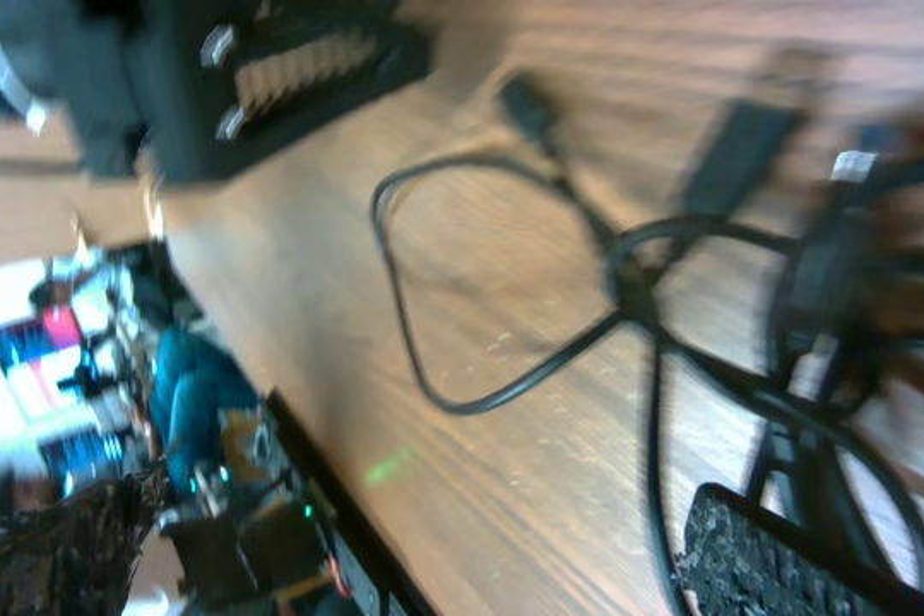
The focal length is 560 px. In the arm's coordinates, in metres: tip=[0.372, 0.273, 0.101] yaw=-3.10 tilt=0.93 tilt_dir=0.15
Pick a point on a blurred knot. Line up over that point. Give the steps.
Blurred knot: at (817, 293)
Spot straight below the gripper: (734, 318)
Error right in the picture ≈ 0.017 m
Error up in the picture ≈ 0.015 m
Picture right, in the arm's axes = (cos(yaw), sin(yaw)) = (cos(-3.10), sin(-3.10)) = (-0.999, -0.042)
Picture up, in the arm's axes = (-sin(yaw), cos(yaw)) = (0.042, -0.999)
Move = error right · picture right + error up · picture up = 0.017 · (-0.999, -0.042) + 0.015 · (0.042, -0.999) = (-0.016, -0.016) m
Target = tip + move = (0.372, 0.273) + (-0.016, -0.016) = (0.356, 0.257) m
Length of the move = √((-0.016)² + (-0.016)²) = 0.023 m
Lined up already (within 0.02 m)? 0.023 ≥ 0.02, so no
